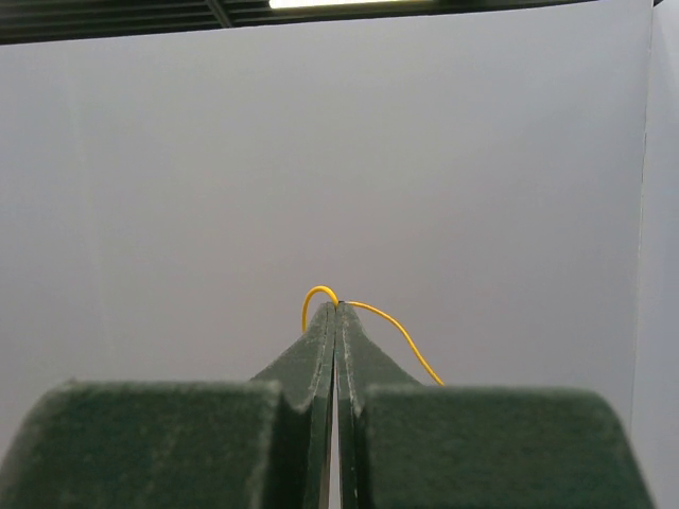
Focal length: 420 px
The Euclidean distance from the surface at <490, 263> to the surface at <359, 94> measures 12.2 in.
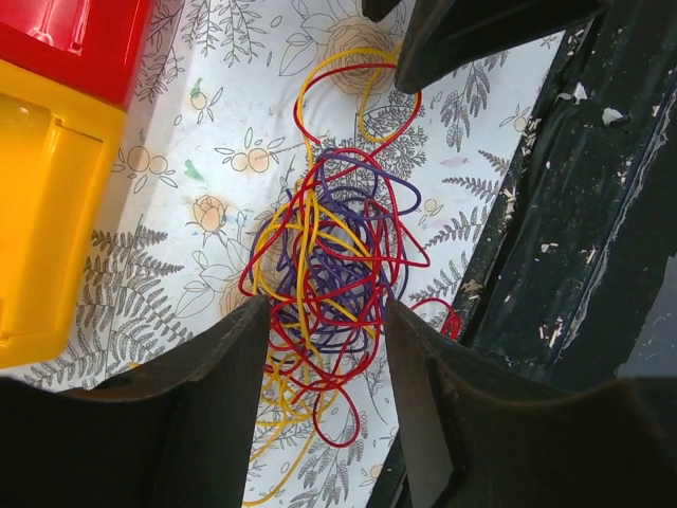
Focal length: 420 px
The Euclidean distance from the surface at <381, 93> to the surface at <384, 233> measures 3.0 in.
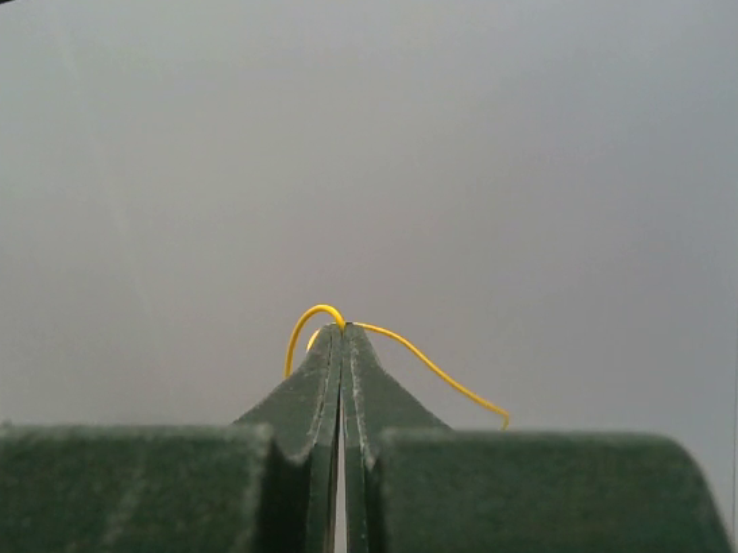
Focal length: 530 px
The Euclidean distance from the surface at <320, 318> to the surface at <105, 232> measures 13.4 in.
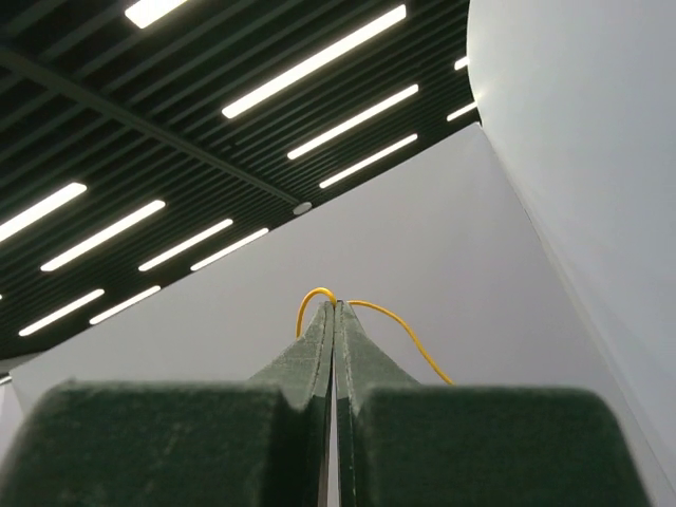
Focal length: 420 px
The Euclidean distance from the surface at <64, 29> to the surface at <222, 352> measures 57.4 in.
